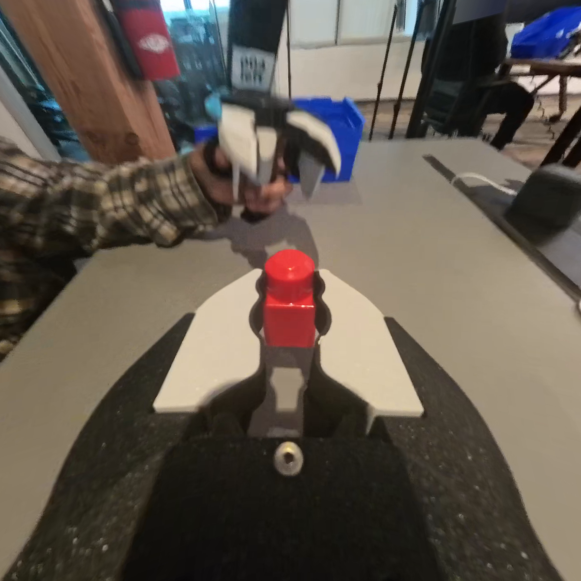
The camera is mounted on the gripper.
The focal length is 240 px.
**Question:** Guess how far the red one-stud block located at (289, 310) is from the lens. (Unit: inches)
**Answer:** 5.2 inches

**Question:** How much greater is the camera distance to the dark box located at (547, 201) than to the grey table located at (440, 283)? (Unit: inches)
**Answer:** 2.5 inches

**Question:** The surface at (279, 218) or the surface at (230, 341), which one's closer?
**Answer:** The surface at (230, 341)

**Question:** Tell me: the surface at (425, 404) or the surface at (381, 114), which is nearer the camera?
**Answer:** The surface at (425, 404)

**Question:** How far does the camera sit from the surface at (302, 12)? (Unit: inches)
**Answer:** 137.1 inches

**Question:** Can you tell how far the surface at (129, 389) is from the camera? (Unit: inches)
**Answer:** 2.6 inches

